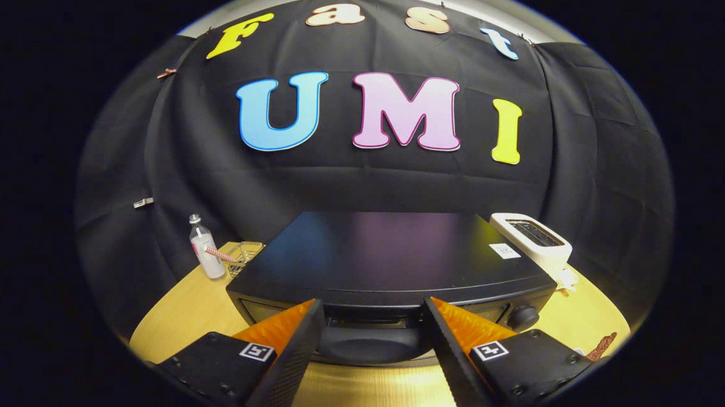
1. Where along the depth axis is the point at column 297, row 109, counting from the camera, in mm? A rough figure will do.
That's 592 millimetres.
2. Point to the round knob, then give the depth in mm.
column 523, row 316, 125 millimetres
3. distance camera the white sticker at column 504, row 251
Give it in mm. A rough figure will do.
Roughly 200 millimetres from the viewpoint.
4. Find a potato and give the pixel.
I can't tell, because I don't see any potato.
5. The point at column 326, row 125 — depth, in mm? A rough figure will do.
It's about 614 millimetres away.
